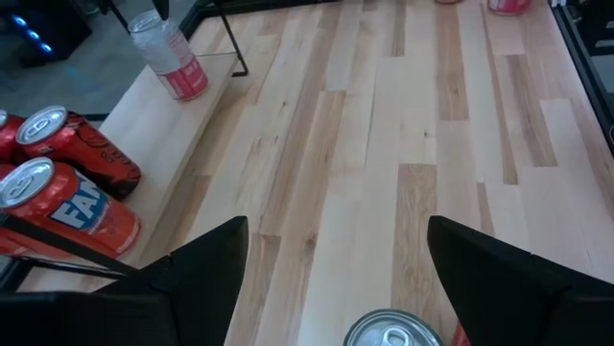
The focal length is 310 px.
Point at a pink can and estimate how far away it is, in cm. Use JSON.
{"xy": [158, 38], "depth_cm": 41.7}
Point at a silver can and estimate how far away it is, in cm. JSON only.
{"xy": [389, 327], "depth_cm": 18.6}
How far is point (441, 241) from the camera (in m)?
0.097
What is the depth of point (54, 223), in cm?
27.8
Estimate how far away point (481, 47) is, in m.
0.486
